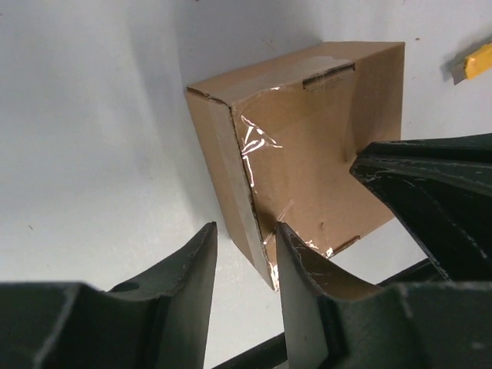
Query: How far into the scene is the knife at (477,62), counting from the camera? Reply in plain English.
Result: The camera's distance to the knife at (477,62) comes out to 26.6 cm.
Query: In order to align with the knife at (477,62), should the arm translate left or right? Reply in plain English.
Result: The knife at (477,62) lies to the gripper's right.
